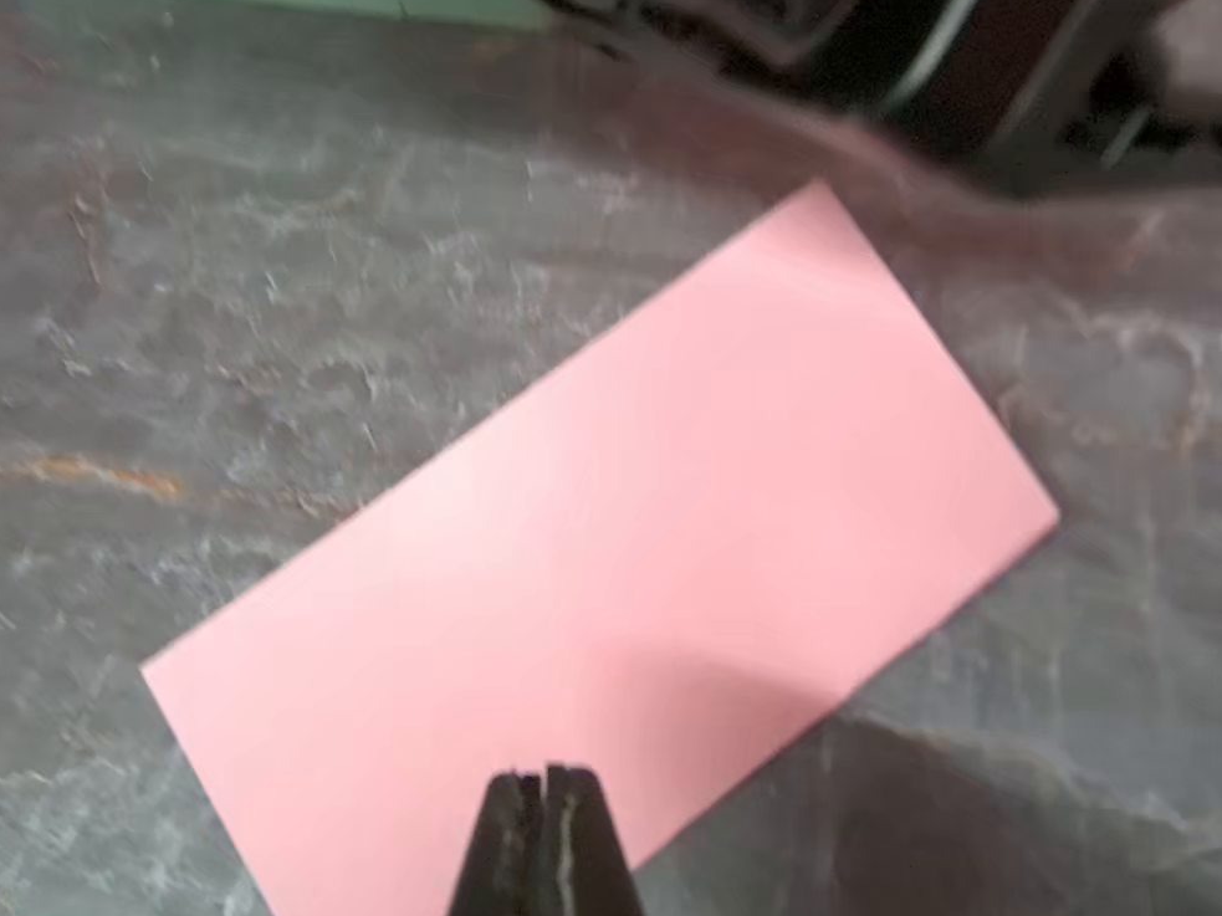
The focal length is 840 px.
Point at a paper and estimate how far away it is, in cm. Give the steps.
Pixel: (639, 581)
Edges: (252, 875), (955, 366)
Size in pixels = sqrt((955 - 252)^2 + (875 - 366)^2) = 868 px
Real size ≈ 14.8 cm
Distance from the camera = focal length * real size / size in pixels = 840 * 14.8 / 868 = 14.3 cm
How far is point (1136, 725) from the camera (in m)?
0.138
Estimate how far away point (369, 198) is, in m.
0.257
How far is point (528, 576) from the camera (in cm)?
14.4
